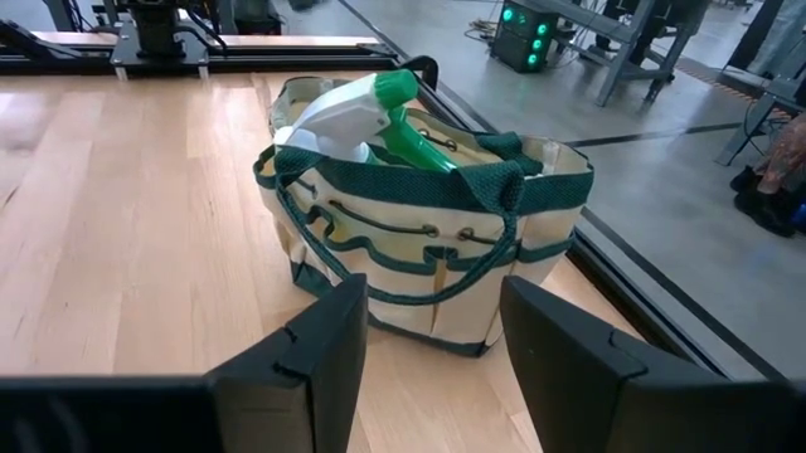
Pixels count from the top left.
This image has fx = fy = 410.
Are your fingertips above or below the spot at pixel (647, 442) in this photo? The fingertips appear above the spot at pixel (647, 442) in the photo.
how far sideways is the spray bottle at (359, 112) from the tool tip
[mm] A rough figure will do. Maybe 33 millimeters to the left.
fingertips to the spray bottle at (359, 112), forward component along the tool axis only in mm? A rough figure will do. Close to 118 millimeters.
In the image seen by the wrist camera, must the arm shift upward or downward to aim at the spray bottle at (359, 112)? Go up.
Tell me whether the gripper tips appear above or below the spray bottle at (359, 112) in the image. The gripper tips appear below the spray bottle at (359, 112) in the image.
